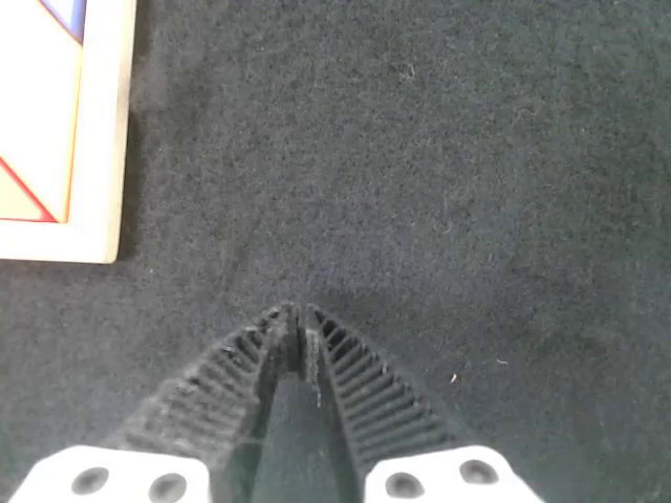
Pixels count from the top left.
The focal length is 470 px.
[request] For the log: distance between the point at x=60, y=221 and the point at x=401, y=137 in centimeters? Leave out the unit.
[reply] 10.0
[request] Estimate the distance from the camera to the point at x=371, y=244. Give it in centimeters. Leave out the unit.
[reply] 13.9
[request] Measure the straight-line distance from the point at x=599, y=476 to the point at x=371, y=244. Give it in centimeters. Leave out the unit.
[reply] 9.5
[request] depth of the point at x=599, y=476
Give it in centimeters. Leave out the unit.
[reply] 13.9
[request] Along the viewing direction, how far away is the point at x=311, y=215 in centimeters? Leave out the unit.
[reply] 13.9
